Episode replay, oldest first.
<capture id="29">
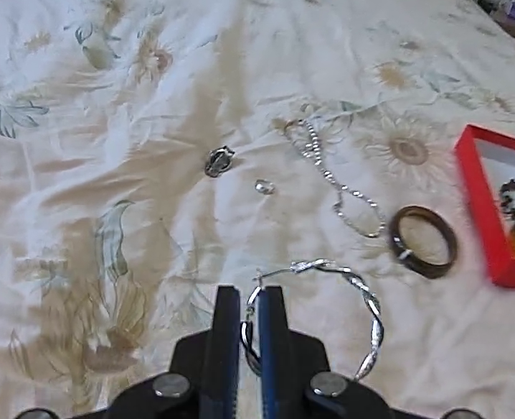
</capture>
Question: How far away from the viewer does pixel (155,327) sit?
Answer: ~302 millimetres

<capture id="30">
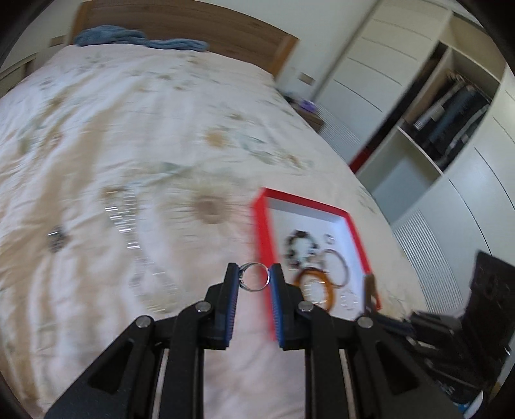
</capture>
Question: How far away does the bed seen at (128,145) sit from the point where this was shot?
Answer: ~283 millimetres

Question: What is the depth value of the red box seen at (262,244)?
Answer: ~252 millimetres

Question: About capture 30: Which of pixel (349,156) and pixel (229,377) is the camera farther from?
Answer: pixel (349,156)

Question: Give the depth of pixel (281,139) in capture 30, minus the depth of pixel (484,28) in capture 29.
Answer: -469 millimetres

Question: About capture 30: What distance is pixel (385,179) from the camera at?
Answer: ~1598 millimetres

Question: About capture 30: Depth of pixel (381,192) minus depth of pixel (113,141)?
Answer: ~1373 millimetres

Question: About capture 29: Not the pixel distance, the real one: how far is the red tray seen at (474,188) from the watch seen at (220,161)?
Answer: ~271 millimetres

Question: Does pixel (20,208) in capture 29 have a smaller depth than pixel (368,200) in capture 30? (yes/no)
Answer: yes

